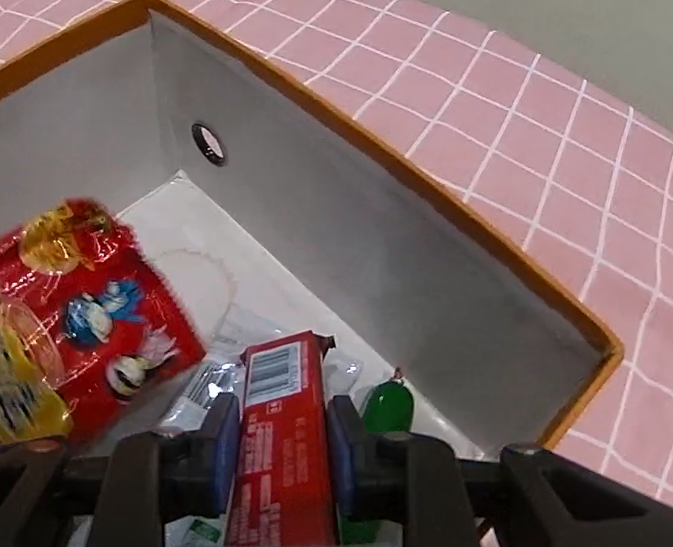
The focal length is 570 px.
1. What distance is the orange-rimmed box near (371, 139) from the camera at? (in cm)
Close to 16.6 centimetres.
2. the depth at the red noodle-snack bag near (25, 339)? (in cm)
Close to 15.4 centimetres.
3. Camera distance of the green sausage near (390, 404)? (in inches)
Maybe 8.6 inches.
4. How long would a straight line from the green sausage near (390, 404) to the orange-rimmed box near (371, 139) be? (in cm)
Roughly 10.4 centimetres.
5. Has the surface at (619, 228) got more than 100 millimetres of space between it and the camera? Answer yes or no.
yes
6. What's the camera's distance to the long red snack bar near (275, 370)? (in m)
0.153 metres from the camera.
